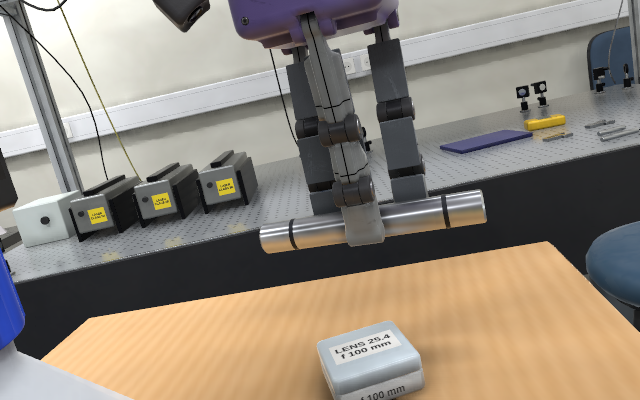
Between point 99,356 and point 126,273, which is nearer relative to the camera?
point 99,356

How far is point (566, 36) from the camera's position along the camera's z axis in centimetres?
287.6

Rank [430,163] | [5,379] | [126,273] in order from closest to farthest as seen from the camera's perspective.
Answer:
[5,379] → [126,273] → [430,163]

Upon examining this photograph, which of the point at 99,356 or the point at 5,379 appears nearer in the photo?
the point at 5,379

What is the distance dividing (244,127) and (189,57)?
0.474 m

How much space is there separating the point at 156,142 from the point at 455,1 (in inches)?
71.17

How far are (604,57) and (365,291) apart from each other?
9.115 feet

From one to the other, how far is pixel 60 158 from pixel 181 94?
89.8 centimetres

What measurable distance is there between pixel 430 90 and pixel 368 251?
6.366ft

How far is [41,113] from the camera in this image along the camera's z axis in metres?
2.057

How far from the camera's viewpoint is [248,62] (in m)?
2.866

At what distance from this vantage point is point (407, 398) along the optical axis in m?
0.293

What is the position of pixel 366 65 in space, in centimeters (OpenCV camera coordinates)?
(25.0, -72.3, 282.6)

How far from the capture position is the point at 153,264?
1187 mm

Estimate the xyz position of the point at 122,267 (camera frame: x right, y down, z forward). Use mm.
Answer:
(-446, 152, 1187)

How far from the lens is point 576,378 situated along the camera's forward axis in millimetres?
278

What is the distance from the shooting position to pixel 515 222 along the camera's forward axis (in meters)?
1.186

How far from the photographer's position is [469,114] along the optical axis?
2954 mm

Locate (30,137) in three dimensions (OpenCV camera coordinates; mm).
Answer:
(-1582, -342, 2874)

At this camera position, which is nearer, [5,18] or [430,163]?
[430,163]

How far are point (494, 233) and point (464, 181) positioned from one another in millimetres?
140

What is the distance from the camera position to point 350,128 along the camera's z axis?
28.4cm

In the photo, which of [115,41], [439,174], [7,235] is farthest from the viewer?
[115,41]
